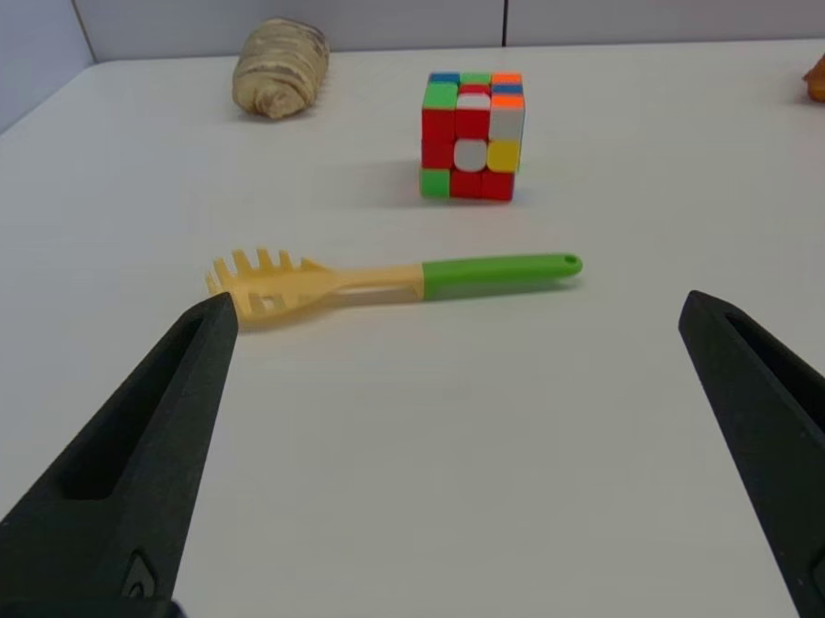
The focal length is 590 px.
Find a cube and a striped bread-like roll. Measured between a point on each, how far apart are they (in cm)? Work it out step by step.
Cube: pixel (472, 106), depth ≈ 31.8 cm
Striped bread-like roll: pixel (280, 70), depth ≈ 43.1 cm
Gap across the image ≈ 14.9 cm
Depth gap = 43.1 - 31.8 = 11.3 cm
Straight-line distance = √(gap across the image² + depth gap²) = √(14.9² + 11.3²) = 18.7 cm
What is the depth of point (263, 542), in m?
0.19
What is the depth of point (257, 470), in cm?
21.5
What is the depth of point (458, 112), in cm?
31.8
